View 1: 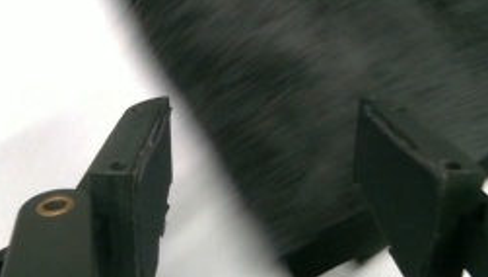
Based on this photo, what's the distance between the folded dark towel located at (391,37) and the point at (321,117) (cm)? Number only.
4.5
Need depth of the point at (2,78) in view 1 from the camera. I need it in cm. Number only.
14.6
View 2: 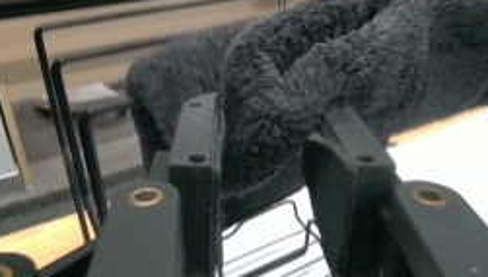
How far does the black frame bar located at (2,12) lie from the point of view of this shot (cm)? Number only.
87.5
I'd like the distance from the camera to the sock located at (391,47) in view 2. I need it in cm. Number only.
13.4
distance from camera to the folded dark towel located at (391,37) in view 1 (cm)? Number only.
15.0
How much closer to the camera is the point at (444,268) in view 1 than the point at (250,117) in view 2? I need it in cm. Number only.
3.7
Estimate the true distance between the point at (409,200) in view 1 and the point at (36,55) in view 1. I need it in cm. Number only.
13.6
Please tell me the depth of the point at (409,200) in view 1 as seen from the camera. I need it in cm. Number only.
7.6
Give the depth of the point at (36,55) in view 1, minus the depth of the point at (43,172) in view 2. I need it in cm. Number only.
-136.4
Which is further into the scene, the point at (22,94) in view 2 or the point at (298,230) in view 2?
point at (22,94) in view 2
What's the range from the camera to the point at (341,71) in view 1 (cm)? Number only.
14.0
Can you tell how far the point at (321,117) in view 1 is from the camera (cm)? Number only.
13.2
